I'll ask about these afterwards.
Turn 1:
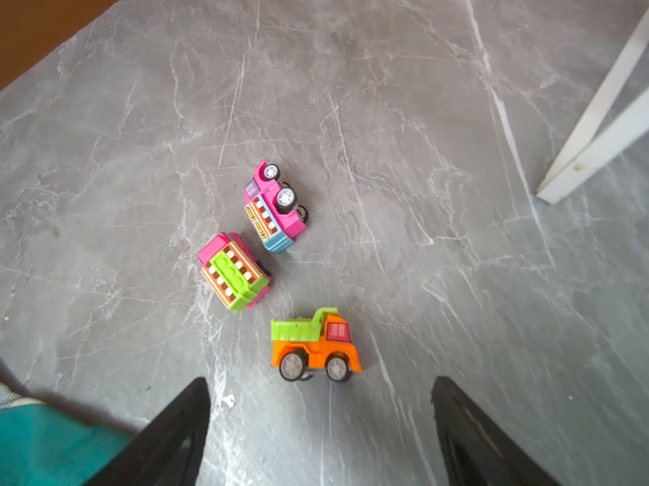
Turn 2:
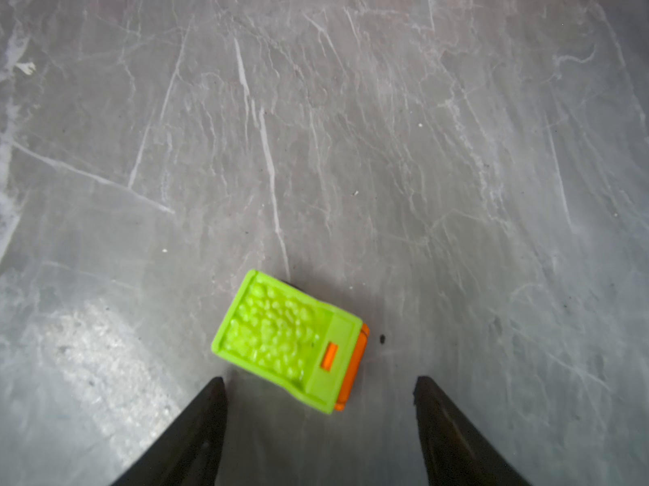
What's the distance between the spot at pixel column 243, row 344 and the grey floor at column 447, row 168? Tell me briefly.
121 mm
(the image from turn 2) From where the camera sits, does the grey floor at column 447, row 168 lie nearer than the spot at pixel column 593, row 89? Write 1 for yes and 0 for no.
1
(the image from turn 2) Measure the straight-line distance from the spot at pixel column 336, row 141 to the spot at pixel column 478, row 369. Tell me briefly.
It comes to 114 mm.
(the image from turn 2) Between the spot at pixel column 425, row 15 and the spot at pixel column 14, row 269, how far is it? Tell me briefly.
231 mm
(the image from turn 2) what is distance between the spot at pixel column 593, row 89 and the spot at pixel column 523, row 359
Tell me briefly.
167 mm
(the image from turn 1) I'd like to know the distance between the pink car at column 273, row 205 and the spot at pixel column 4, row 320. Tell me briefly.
That's roughly 216 mm.
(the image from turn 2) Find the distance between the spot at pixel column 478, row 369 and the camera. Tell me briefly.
Somewhere near 117 mm.
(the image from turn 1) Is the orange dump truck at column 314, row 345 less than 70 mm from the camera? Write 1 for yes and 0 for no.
0
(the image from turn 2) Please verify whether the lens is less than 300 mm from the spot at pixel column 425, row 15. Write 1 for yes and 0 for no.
1
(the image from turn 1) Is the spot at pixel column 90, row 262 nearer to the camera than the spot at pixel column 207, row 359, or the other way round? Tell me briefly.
The spot at pixel column 207, row 359, I think.
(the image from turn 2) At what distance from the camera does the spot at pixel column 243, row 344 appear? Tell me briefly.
81 mm from the camera.
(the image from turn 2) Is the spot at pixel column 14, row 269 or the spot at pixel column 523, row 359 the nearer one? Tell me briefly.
That's the spot at pixel column 14, row 269.
